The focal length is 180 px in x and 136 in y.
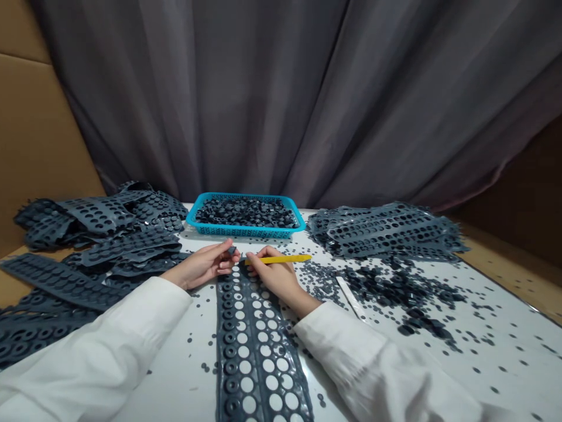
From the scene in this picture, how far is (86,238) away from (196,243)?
23.2 centimetres

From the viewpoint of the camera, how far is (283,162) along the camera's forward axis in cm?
50.2

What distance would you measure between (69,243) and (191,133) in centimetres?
42.0

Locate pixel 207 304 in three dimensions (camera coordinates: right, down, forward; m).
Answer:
(-0.120, 0.203, 0.283)

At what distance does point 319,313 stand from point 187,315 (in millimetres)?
191

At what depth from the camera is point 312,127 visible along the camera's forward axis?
0.427m

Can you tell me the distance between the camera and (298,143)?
456mm

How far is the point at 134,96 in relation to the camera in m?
0.322

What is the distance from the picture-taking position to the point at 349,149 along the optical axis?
0.520 metres

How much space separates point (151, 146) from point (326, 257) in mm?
568

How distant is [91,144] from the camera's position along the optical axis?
36.8cm

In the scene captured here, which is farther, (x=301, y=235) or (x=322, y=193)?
(x=322, y=193)

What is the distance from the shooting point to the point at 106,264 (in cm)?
28.2

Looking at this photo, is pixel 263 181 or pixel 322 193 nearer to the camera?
pixel 263 181

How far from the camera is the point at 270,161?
491 millimetres

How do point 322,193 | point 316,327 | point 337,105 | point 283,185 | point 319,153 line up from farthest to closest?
point 322,193 > point 283,185 > point 319,153 > point 337,105 > point 316,327

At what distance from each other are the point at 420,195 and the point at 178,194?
75.0 centimetres

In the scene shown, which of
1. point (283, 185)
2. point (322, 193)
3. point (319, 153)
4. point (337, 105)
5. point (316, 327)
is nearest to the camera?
point (316, 327)

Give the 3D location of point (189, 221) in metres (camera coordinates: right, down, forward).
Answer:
(-0.213, 0.032, 0.393)

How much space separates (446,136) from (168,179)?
720mm

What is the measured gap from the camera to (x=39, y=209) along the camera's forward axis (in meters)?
0.278

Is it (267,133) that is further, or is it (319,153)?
(319,153)

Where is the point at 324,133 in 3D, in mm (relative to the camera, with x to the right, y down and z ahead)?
(91, -232, 446)
